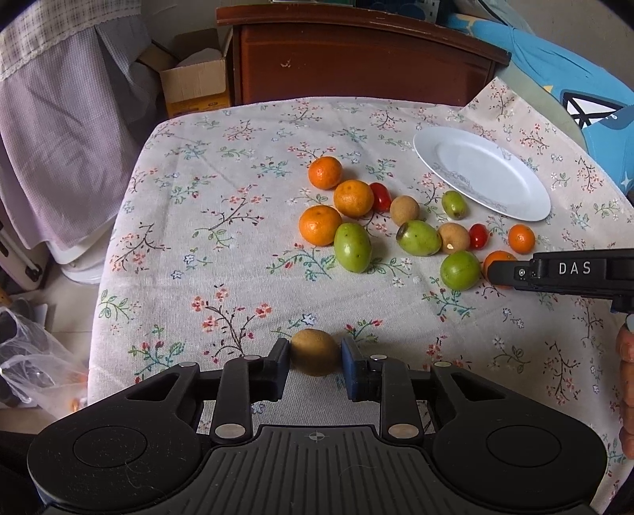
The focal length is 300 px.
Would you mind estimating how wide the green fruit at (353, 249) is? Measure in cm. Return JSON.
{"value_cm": 2.7}
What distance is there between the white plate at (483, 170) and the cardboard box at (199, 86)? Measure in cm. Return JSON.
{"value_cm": 50.3}
